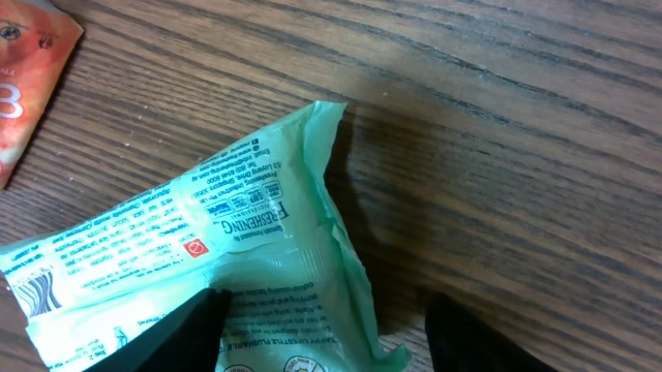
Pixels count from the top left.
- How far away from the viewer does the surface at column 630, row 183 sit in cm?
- The surface at column 630, row 183 sits about 8.5 cm away.
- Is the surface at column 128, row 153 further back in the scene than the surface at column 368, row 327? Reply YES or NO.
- YES
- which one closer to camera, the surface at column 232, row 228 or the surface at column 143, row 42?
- Closer: the surface at column 232, row 228
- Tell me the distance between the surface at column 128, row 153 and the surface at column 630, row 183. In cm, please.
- 14.9 cm or so.
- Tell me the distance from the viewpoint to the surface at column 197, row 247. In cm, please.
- Estimated at 8.6 cm.
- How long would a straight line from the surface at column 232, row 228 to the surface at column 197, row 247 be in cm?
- I get 1.2 cm.
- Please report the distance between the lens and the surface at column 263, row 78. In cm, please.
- 10.1 cm from the camera.
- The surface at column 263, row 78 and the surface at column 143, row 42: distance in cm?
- Just about 4.3 cm.
